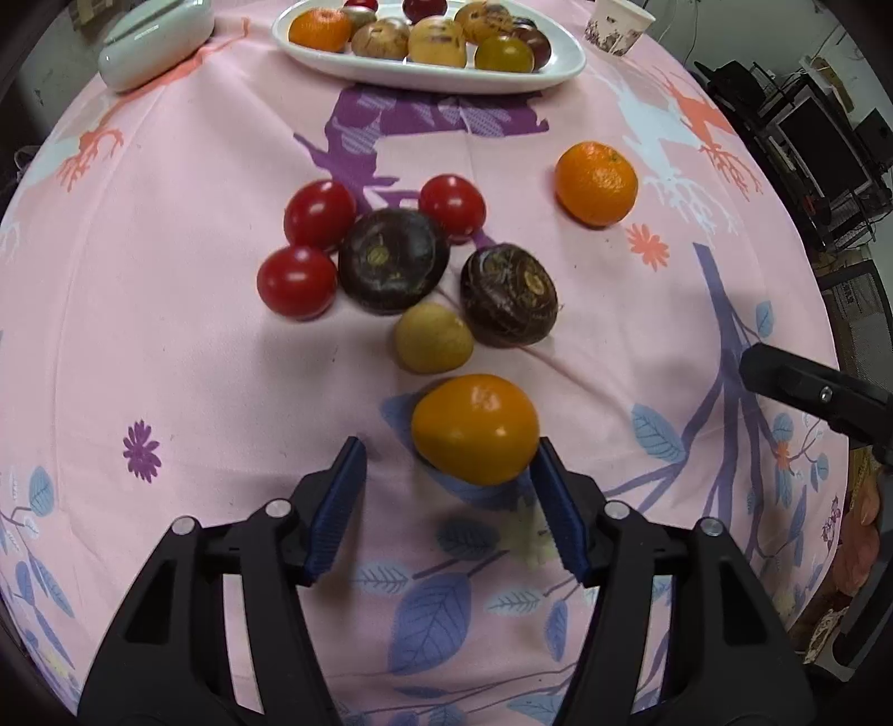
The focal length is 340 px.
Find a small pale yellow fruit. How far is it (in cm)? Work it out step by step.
Position in the image: (432, 339)
Endpoints: (394, 338), (473, 338)
Size in pixels = 473 - 394 = 79 px
Actual size ≈ 2.8 cm
Distance = focal length · actual size / size in pixels = 340 · 2.8 / 79 = 12.1 cm
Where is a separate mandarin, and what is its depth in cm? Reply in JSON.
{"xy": [596, 185], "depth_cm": 14.2}
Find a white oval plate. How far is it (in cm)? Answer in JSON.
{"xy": [547, 74], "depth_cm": 15.5}
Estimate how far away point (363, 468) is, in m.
0.12
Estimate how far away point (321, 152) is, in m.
0.15
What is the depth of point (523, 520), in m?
0.12
